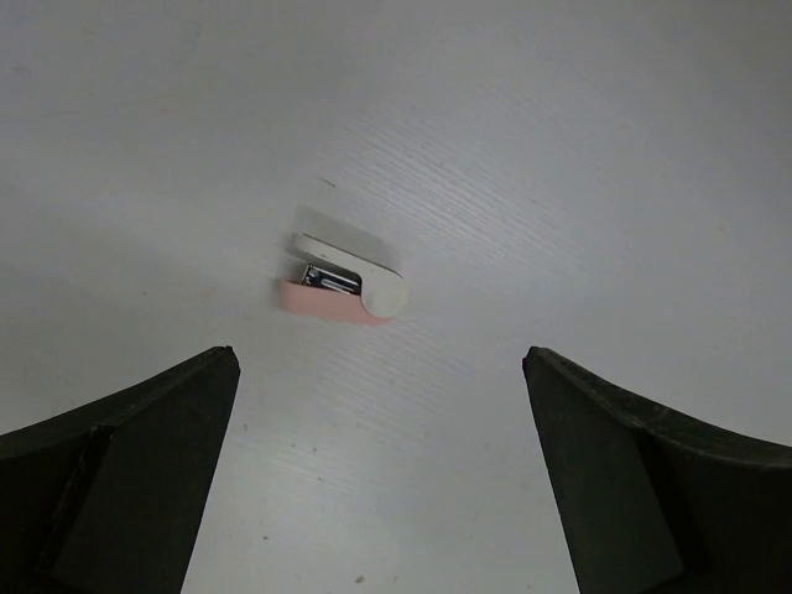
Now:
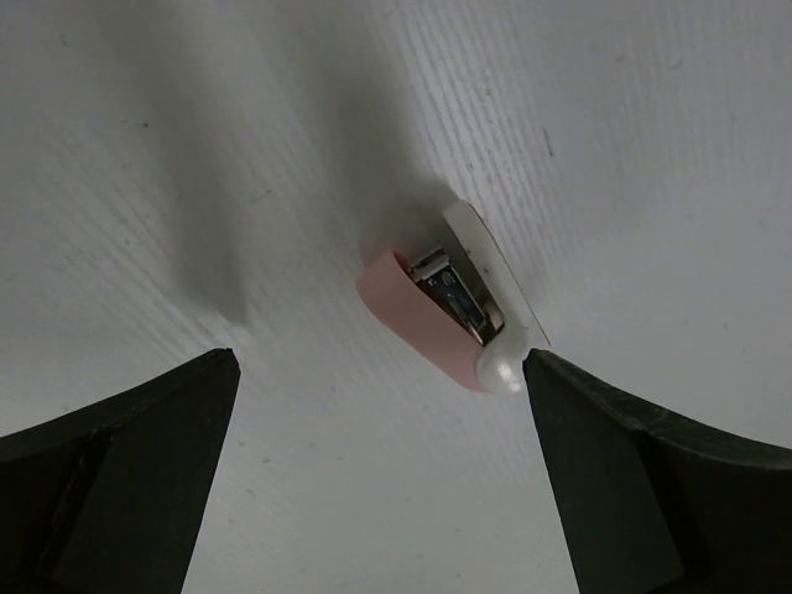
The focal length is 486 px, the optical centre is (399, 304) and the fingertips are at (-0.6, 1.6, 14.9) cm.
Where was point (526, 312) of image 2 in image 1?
[367, 263]
